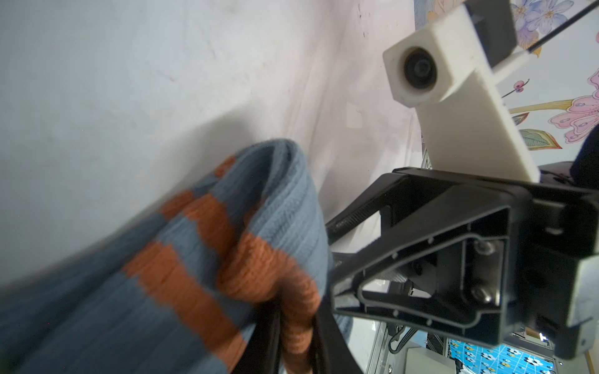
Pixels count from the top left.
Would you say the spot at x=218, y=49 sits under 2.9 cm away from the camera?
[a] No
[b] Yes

a

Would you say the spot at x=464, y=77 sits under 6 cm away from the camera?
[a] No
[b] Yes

a

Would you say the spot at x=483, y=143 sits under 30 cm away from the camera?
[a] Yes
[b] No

a

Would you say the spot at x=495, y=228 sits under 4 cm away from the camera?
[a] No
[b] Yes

a

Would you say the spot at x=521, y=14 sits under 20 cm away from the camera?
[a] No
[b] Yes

a

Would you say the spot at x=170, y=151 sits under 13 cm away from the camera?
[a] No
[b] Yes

b

